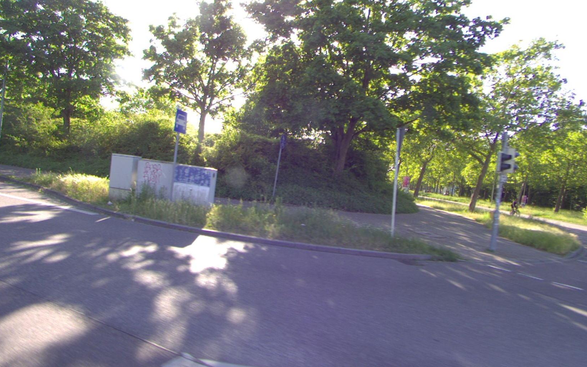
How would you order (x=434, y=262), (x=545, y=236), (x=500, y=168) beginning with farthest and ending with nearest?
1. (x=545, y=236)
2. (x=500, y=168)
3. (x=434, y=262)

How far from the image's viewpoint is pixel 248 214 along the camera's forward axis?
393 inches

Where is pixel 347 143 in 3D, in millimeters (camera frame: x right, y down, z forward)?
(2817, -2016, 18630)

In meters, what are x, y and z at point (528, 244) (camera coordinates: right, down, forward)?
(8.69, 2.20, 13.51)

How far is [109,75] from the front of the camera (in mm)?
21560

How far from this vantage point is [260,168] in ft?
55.9

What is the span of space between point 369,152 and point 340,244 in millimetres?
14302

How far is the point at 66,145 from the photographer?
2033 centimetres

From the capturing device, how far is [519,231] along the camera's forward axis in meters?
14.8

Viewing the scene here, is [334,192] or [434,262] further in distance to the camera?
[334,192]

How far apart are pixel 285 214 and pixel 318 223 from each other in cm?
145

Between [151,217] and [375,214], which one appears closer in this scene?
[151,217]

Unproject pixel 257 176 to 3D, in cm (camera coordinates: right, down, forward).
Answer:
(-160, -30, 1559)

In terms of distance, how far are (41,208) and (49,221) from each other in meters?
1.81

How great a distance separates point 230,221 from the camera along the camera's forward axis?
29.2 ft

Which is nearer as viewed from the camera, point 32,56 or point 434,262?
point 434,262

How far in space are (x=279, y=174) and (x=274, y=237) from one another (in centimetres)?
928

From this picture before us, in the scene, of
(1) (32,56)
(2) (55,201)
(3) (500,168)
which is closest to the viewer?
(2) (55,201)

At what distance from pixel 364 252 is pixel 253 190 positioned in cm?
794

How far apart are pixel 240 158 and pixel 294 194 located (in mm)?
2846

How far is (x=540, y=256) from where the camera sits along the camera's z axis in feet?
37.7

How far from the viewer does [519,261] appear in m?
9.97

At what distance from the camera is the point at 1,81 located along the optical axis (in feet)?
74.8
